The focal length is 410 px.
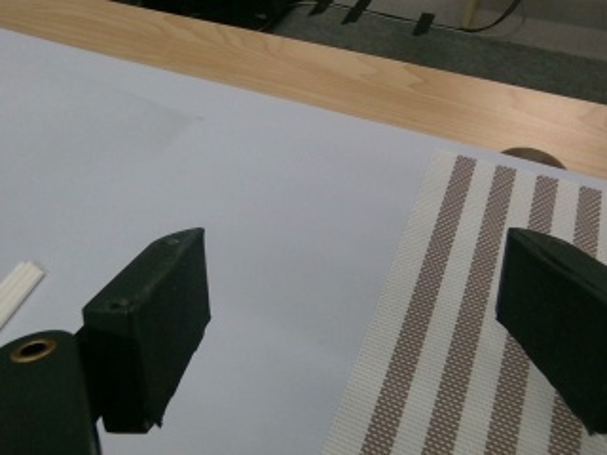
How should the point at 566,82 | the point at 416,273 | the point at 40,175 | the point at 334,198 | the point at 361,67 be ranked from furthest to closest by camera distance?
the point at 566,82
the point at 361,67
the point at 40,175
the point at 334,198
the point at 416,273

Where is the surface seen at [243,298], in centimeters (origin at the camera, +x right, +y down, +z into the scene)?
(-2.9, 3.5, 20.6)

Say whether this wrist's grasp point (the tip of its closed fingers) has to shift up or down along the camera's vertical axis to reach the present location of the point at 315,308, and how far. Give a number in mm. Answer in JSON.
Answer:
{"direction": "down", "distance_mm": 32}

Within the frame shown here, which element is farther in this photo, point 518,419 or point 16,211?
point 16,211

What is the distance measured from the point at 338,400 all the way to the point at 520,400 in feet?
0.249

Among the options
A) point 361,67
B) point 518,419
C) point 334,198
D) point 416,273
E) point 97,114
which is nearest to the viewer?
point 518,419

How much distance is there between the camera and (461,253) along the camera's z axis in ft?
0.677

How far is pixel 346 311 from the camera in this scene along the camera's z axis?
0.645ft

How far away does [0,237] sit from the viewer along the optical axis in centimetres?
24.2

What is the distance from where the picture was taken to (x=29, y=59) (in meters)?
0.338

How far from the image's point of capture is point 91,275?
8.71 inches

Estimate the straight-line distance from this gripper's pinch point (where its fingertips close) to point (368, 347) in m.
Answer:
0.090

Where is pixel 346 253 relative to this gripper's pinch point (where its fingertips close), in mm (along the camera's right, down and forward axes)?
(9, 7, 102)

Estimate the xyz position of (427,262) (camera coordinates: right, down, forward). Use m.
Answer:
(0.063, 0.018, 0.206)

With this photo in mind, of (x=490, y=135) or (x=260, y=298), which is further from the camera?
(x=490, y=135)

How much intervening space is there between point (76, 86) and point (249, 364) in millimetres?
254

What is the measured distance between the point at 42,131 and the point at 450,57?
52.58 inches

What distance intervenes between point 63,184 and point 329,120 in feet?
0.559

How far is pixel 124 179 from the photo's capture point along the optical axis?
0.257 m

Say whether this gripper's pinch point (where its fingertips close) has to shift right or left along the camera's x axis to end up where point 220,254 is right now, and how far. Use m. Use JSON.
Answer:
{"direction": "left", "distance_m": 0.057}

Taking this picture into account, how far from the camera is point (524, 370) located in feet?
0.569

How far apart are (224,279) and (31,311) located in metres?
0.099

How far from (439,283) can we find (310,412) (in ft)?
0.279

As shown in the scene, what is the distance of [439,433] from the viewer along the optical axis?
0.164 m

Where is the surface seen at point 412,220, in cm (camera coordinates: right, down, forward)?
(5.9, -0.4, 22.0)

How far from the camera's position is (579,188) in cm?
22.0

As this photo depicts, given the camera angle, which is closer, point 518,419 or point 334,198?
point 518,419
